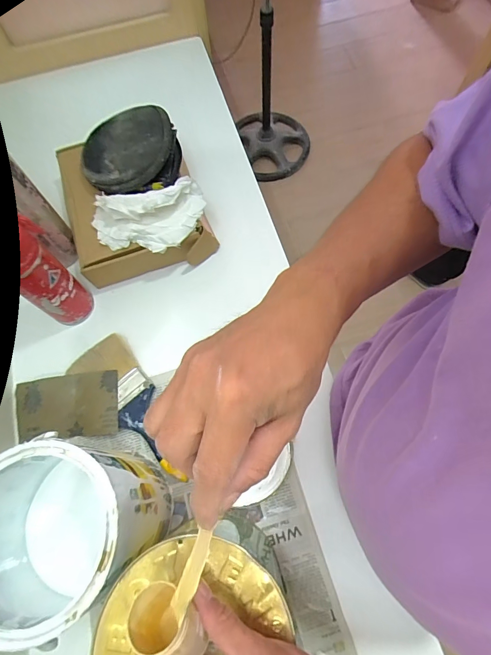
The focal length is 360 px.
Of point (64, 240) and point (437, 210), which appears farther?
point (64, 240)

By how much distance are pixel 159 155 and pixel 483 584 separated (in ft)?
2.02

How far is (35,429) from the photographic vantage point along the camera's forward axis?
54.4cm

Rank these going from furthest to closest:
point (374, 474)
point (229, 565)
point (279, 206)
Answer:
point (279, 206), point (229, 565), point (374, 474)

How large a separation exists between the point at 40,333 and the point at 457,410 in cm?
62.0

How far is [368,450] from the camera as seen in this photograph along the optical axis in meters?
0.30

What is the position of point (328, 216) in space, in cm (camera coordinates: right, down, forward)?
(36.4, -49.0, 159.3)

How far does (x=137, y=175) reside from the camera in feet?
1.85

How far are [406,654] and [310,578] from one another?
13.2 centimetres

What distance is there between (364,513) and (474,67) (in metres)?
1.34

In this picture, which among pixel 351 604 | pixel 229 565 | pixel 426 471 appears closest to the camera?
pixel 426 471

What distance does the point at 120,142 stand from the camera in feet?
1.92

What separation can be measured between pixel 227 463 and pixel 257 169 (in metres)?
1.57

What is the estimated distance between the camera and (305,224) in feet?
5.03

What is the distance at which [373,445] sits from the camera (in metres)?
0.29

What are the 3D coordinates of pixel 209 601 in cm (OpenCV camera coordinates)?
(-2.7, 20.4, 26.9)

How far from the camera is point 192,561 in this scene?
23.9 cm

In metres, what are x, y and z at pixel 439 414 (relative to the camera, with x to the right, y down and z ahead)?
(0.129, 0.058, 0.240)

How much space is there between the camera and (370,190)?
309 mm

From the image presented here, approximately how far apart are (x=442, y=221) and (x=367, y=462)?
0.679ft

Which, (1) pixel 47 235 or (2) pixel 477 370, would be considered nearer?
(2) pixel 477 370

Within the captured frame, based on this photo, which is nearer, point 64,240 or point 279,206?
point 64,240

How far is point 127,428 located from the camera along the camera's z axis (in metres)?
0.54
